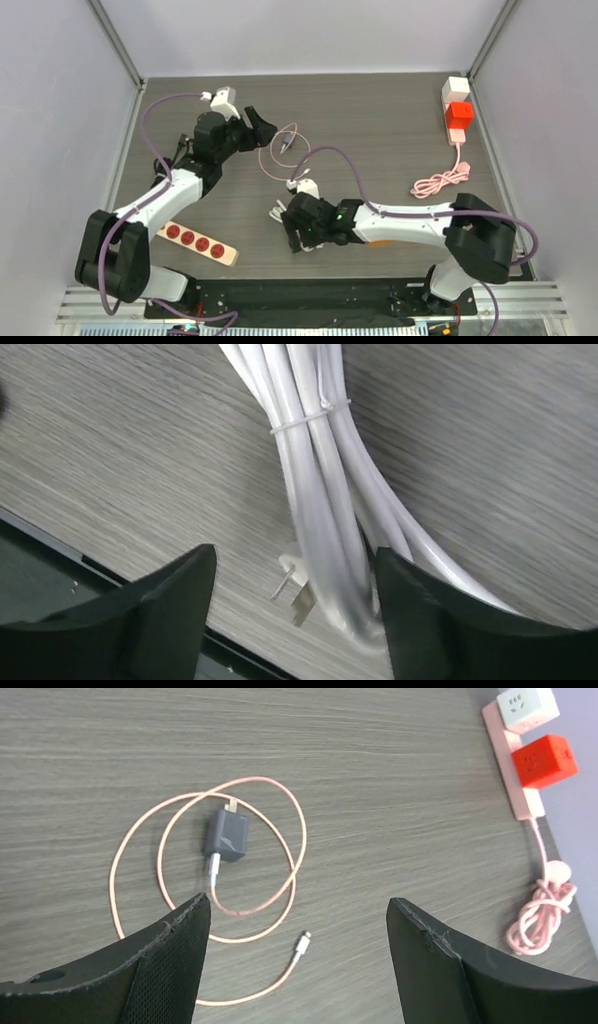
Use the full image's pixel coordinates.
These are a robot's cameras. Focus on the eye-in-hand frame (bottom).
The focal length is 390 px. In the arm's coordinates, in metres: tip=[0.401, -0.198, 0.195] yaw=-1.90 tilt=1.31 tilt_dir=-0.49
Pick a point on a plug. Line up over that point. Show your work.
Plug: at (227, 837)
Where the gripper would land: (179, 960)
Error right in the image ≈ 0.019 m
Error up in the image ≈ 0.091 m
Image right, in the arm's axes = (cos(yaw), sin(yaw)) = (cos(-1.90), sin(-1.90)) = (-0.323, -0.946)
Image up, in the arm's axes = (-sin(yaw), cos(yaw)) = (0.946, -0.323)
Move = error right × image right + error up × image up = 0.019 × (-0.323, -0.946) + 0.091 × (0.946, -0.323) = (0.080, -0.047) m
Target = tip + move = (0.401, -0.198) + (0.080, -0.047) = (0.481, -0.245) m
Length of the move = √(0.080² + (-0.047)²) = 0.093 m
Lined up to begin with (within 0.02 m)? 0.093 ≥ 0.02, so no
